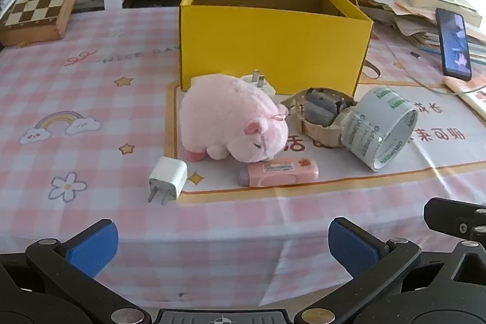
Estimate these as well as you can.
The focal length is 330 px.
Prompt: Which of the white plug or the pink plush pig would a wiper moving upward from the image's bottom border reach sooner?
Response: The white plug.

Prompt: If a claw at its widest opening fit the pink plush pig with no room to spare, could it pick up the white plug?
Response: Yes.

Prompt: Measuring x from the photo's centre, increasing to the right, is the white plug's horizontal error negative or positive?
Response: Negative.

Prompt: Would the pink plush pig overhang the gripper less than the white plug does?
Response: No.

